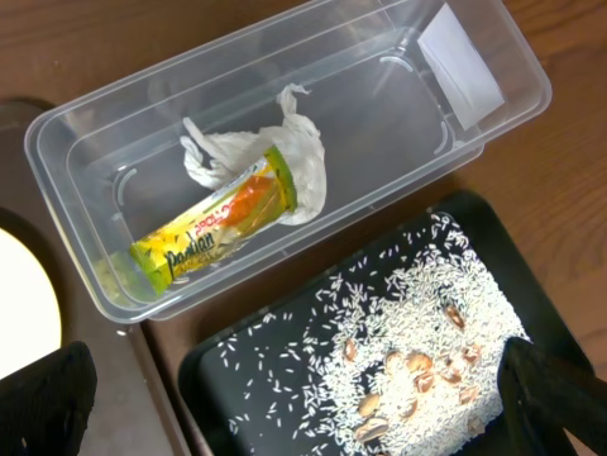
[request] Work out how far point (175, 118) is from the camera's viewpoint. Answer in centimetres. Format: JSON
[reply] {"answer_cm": 31.1}
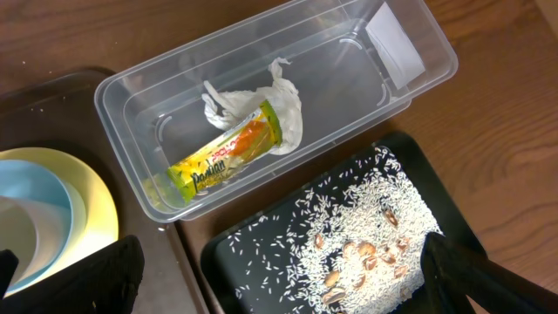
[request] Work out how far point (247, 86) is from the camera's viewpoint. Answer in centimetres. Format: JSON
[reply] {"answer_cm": 35.0}
